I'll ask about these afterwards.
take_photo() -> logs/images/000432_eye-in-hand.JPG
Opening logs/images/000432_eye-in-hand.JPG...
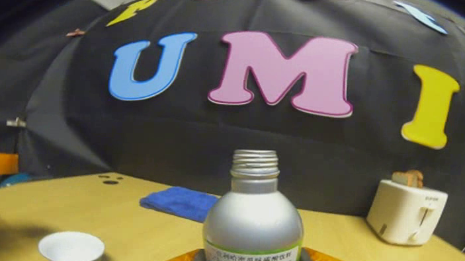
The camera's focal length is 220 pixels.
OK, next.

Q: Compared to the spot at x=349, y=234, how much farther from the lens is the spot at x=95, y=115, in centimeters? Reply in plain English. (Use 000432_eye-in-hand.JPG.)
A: 22.4 cm more distance.
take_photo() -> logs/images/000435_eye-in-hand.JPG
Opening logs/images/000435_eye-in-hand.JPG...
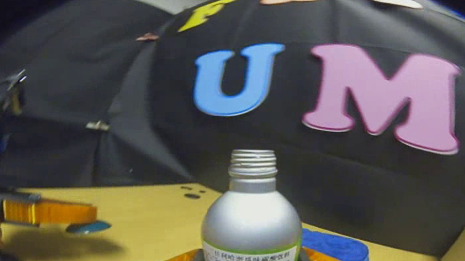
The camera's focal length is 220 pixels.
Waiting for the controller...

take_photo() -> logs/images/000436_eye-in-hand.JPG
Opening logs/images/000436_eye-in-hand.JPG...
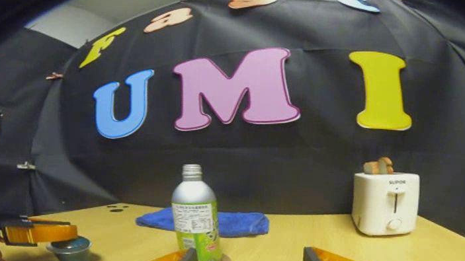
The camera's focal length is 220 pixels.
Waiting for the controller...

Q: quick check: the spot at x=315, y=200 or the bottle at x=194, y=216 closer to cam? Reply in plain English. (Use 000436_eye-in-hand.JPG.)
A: Should be the bottle at x=194, y=216.
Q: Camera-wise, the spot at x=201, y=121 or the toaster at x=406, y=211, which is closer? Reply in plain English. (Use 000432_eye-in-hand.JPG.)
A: The toaster at x=406, y=211.
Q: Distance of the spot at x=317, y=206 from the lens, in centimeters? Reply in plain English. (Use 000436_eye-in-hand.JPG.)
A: Approximately 52.0 cm.
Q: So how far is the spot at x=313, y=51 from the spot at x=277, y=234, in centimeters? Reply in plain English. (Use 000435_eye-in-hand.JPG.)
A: Somewhere around 52.6 cm.
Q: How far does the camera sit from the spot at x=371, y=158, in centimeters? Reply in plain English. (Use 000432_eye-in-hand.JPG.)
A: It's roughly 46.1 cm from the lens.
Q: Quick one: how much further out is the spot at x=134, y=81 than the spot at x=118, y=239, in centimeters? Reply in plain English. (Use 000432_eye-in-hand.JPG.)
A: It's 33.5 cm deeper.
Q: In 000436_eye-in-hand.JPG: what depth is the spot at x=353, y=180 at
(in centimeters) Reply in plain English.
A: That's 48.2 cm.
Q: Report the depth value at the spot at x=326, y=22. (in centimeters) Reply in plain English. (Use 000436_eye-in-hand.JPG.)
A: Its depth is about 53.8 cm.
